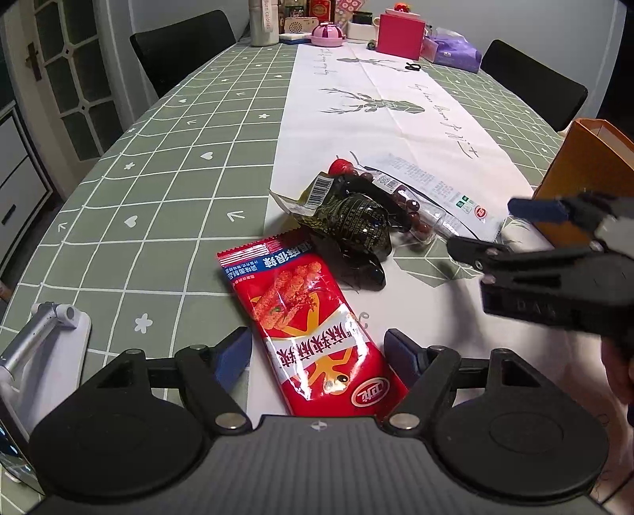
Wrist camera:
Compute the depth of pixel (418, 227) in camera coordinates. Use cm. 20.1 centimetres
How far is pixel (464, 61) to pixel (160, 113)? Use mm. 750 millimetres
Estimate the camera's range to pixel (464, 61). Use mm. 588 millimetres
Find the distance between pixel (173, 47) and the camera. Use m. 0.504 metres
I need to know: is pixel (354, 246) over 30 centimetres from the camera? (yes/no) no
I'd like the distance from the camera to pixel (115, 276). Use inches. 7.2 inches
